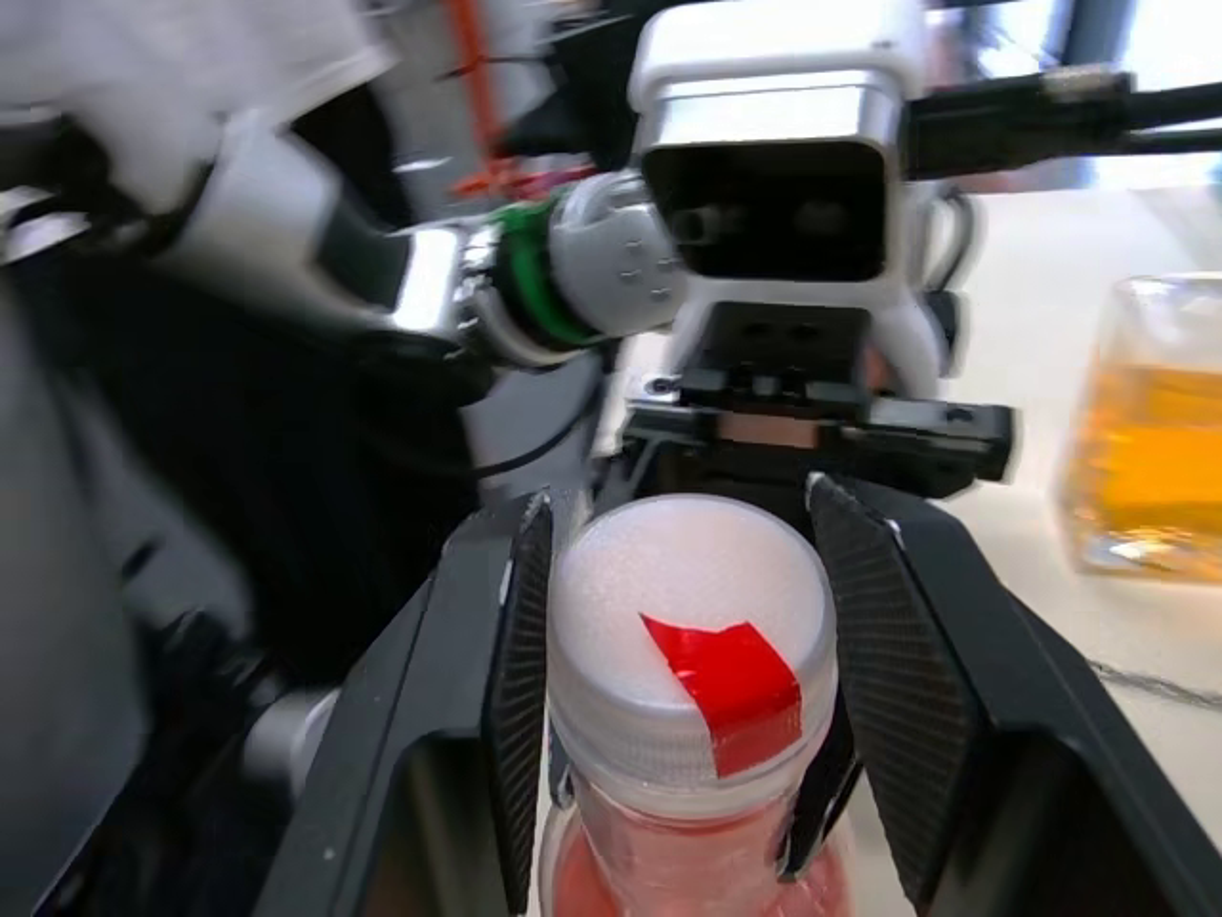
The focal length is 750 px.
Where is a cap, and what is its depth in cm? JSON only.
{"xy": [692, 650], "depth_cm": 8.5}
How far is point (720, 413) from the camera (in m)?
0.153
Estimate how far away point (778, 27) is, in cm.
11.6
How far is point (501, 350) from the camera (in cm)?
29.5
